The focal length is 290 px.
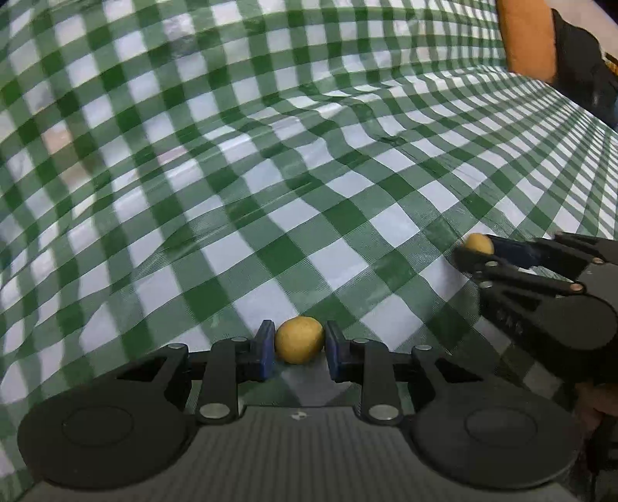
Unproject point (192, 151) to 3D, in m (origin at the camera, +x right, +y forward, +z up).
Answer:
(-0.117, 0.280, 0.114)

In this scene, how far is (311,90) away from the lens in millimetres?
355

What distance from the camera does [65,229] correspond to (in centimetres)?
23.0

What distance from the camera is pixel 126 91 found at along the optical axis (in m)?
0.237

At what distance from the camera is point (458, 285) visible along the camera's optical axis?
0.186m

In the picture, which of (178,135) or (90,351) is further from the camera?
(178,135)

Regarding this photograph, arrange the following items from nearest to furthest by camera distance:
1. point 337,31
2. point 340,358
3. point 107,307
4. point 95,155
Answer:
point 340,358 < point 107,307 < point 95,155 < point 337,31

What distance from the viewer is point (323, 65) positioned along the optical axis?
0.345m

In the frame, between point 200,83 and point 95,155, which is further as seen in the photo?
point 200,83

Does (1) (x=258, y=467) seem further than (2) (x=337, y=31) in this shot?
No

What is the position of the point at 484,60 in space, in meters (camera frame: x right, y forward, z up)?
(0.473, 0.493, 0.507)

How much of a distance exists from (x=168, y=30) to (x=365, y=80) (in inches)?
11.60

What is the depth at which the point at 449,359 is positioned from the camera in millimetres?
83

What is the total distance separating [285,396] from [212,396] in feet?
0.312

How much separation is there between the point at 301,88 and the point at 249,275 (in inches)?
11.63

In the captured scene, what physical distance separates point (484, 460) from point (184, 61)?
0.384 metres

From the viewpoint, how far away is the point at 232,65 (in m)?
0.287

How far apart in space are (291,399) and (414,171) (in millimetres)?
223

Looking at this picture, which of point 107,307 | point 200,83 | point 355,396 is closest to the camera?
point 355,396

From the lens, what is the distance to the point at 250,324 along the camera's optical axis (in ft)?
0.574

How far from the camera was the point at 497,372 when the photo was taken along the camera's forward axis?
0.471 ft

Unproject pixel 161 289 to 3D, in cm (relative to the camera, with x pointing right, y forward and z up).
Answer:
(-10.2, 19.1, -2.3)

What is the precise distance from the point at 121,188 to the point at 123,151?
0.190 feet
